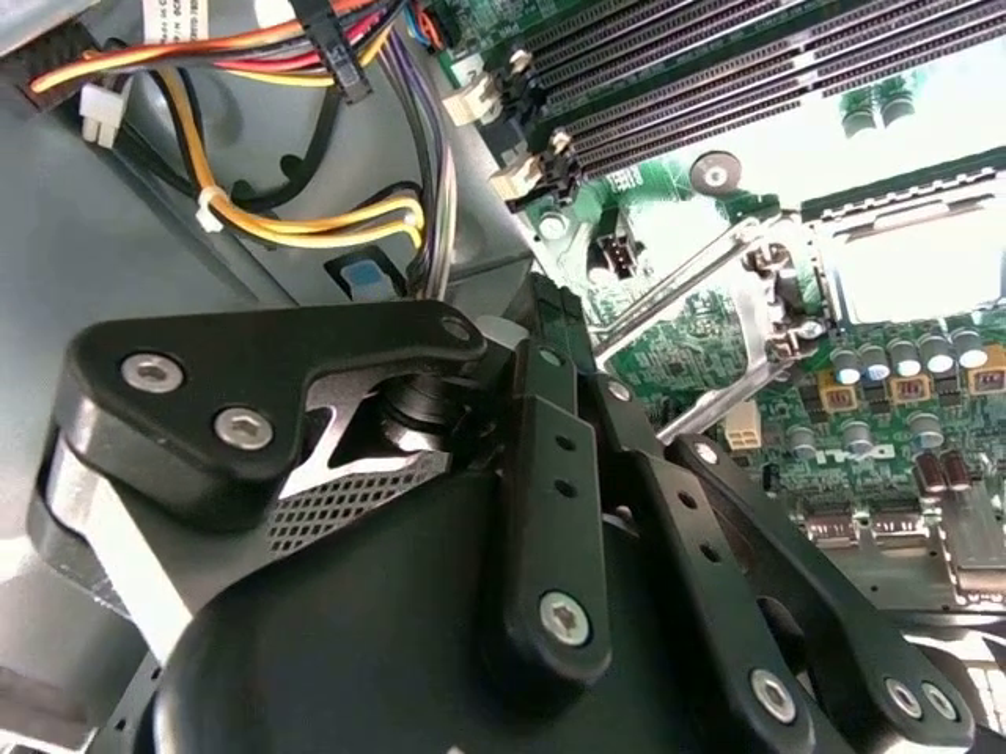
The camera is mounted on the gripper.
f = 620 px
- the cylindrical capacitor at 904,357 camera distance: 17.1 centimetres.
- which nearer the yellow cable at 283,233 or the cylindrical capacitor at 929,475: The yellow cable.
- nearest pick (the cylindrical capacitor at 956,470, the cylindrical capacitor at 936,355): The cylindrical capacitor at 936,355.
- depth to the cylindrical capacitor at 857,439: 19.8 centimetres.
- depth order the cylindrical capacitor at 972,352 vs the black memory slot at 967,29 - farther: The cylindrical capacitor.
